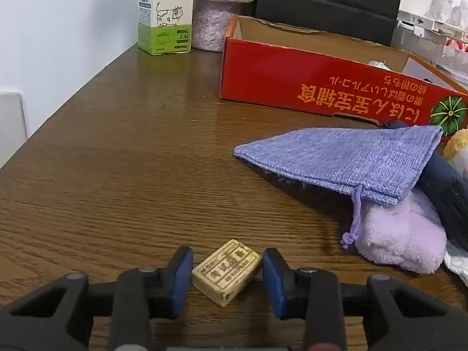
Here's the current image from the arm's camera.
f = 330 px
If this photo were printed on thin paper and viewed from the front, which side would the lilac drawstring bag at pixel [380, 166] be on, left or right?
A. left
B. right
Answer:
B.
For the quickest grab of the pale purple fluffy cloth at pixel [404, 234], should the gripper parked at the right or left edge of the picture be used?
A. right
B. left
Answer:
A.
